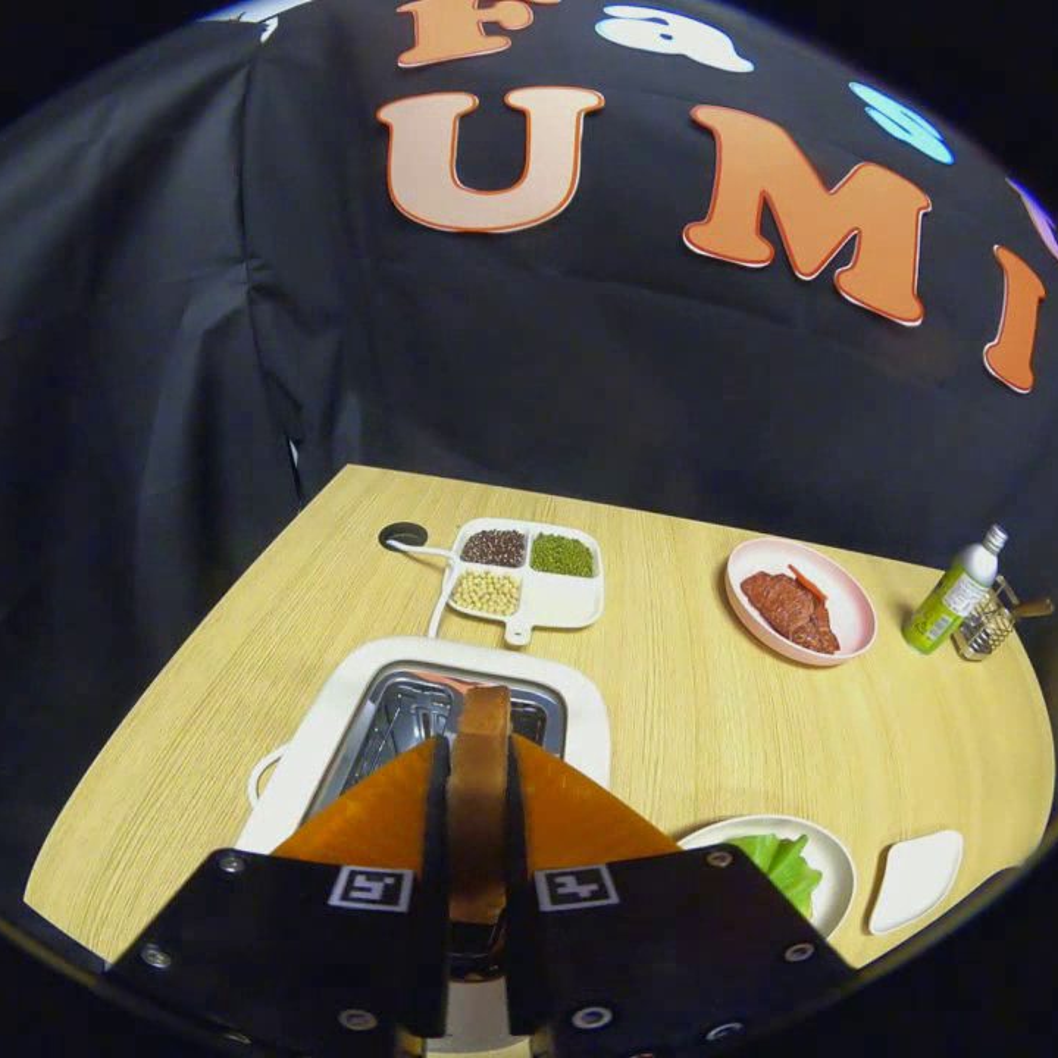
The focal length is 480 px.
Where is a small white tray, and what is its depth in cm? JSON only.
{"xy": [559, 600], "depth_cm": 44.5}
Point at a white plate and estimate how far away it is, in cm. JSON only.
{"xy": [722, 835], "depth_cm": 23.9}
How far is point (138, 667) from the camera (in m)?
0.694
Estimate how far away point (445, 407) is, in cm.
75.5
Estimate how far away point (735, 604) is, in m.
0.445
